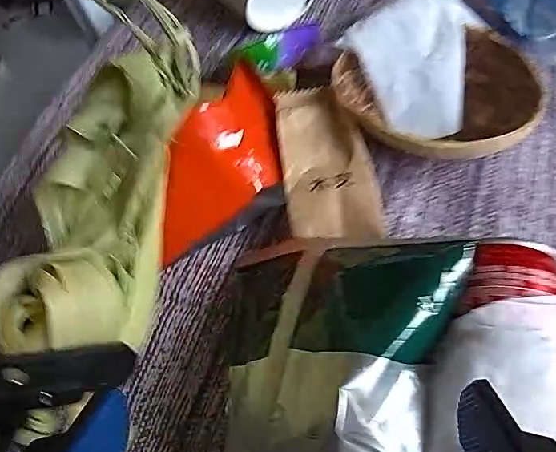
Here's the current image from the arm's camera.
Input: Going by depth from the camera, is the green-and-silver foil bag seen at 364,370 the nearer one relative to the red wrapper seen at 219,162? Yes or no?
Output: Yes
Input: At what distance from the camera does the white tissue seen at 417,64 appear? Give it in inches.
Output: Maybe 9in.
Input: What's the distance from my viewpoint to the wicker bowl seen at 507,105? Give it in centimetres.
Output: Its depth is about 23cm.
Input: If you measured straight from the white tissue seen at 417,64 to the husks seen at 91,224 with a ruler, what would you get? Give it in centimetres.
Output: Approximately 17cm.
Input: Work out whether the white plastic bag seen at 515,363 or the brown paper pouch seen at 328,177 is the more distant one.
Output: The brown paper pouch.
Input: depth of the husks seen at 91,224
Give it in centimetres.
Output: Close to 17cm.
